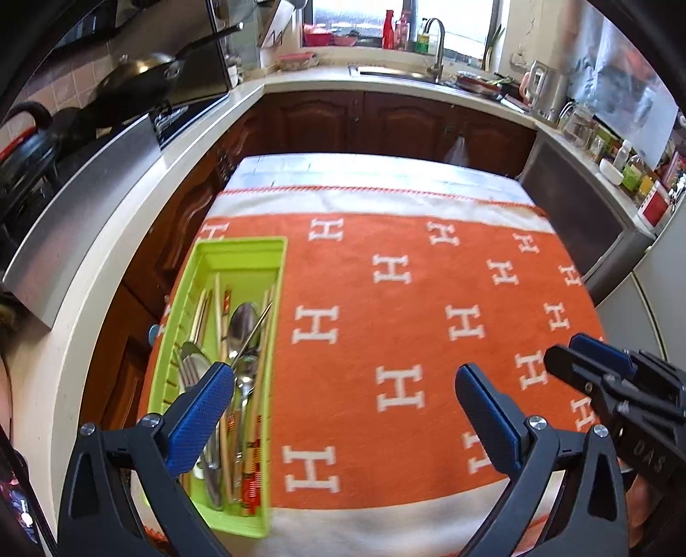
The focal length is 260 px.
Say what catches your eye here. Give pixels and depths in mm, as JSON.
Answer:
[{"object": "orange cloth", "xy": [429, 309], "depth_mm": 299}, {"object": "tray", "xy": [240, 257], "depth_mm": 306}]

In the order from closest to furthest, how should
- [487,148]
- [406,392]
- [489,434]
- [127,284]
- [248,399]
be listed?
[489,434]
[248,399]
[406,392]
[127,284]
[487,148]

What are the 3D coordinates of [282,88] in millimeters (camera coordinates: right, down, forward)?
(-205, -700, 697)

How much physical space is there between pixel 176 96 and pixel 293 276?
882 millimetres

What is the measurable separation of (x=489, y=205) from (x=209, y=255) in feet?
1.598

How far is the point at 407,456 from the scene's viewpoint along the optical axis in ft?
0.672

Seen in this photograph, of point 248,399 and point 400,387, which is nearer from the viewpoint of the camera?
point 248,399

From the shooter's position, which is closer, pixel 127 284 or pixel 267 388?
pixel 267 388

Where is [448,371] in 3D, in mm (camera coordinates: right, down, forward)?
(113, 85, 255)

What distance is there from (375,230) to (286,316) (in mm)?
179

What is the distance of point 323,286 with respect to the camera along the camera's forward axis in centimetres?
31.2

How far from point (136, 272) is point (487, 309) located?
0.475 metres

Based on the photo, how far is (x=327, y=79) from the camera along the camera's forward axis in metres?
0.690

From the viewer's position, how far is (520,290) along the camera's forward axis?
320 millimetres

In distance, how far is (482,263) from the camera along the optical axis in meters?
0.345

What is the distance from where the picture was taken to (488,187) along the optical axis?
48.3 cm

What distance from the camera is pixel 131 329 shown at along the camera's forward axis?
0.906ft

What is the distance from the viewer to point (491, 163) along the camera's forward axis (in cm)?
91.3
